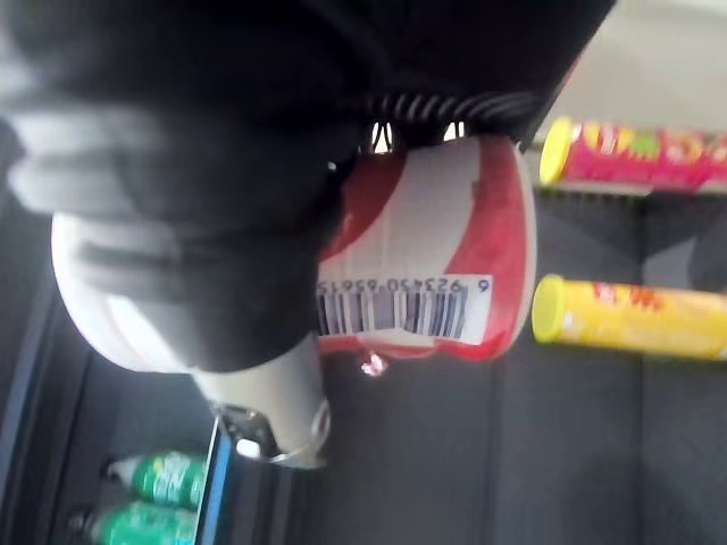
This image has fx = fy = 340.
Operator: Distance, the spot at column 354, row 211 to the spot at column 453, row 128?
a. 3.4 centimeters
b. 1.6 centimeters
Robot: a. 3.4 centimeters
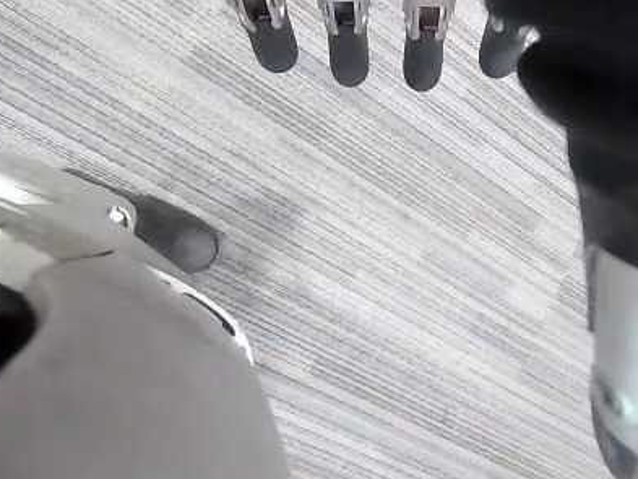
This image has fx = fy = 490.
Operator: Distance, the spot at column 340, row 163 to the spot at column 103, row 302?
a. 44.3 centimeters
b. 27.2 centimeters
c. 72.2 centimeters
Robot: a. 44.3 centimeters
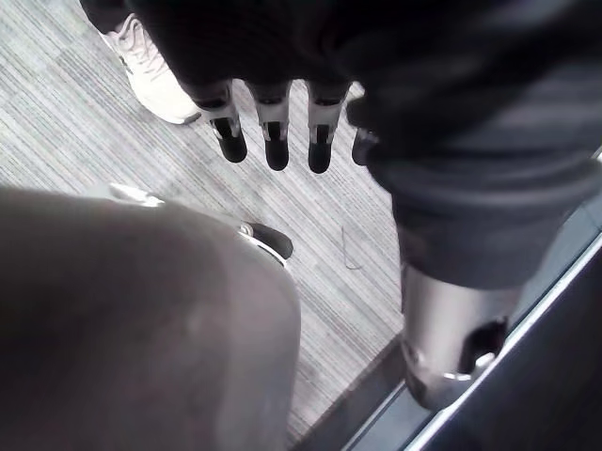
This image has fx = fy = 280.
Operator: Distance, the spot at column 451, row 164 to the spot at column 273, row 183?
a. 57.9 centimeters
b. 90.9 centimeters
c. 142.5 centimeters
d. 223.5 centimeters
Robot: a. 57.9 centimeters
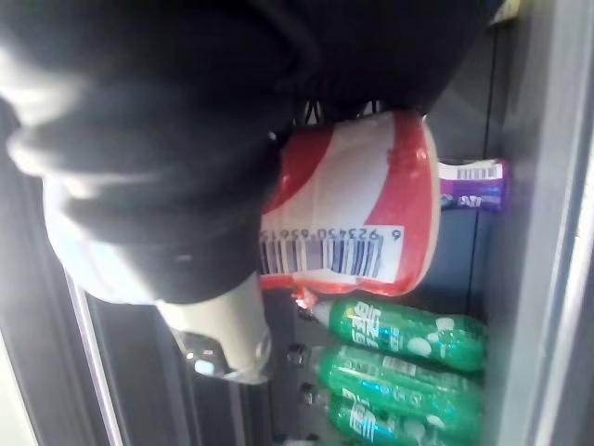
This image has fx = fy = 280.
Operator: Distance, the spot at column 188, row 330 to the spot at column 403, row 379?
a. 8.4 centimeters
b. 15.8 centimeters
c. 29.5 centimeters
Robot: c. 29.5 centimeters
